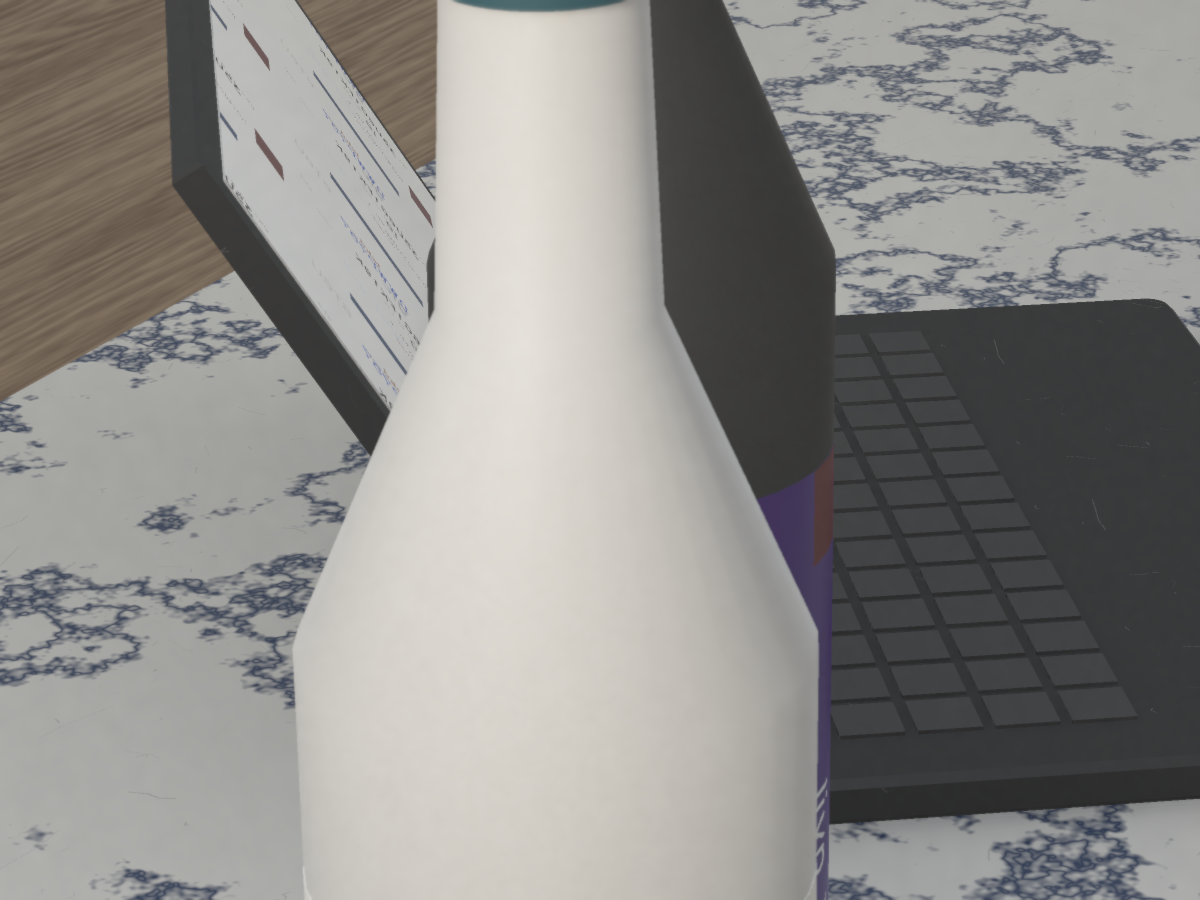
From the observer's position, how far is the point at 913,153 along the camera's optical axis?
132.5 cm

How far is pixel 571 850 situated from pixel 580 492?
49 mm

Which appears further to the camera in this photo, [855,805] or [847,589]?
[847,589]

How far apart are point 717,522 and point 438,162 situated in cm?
6.3

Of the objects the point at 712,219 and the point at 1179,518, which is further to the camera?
the point at 1179,518

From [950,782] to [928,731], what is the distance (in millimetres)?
22

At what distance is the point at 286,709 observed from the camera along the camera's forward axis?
92.0cm

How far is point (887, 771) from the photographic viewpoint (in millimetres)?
860

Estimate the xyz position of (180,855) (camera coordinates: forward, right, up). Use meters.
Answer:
(0.852, -0.098, -0.094)

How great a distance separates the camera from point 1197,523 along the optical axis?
0.989 meters

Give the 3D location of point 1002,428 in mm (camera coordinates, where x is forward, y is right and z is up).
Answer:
(1053, 116, 6)

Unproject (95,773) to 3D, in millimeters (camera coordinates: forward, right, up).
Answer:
(890, -123, -79)

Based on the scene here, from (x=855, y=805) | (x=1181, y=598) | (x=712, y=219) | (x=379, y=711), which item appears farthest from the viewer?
(x=1181, y=598)

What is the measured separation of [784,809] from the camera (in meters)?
0.517

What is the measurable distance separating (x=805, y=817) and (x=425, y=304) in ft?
1.472

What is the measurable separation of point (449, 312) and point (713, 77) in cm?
16.2

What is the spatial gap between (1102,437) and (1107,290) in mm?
155

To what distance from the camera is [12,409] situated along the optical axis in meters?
1.108

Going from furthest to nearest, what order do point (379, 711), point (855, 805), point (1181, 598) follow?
point (1181, 598), point (855, 805), point (379, 711)

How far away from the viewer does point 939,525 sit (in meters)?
0.988

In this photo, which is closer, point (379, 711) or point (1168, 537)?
point (379, 711)

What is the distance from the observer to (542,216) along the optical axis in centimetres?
48.7

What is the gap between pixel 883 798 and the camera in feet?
2.815
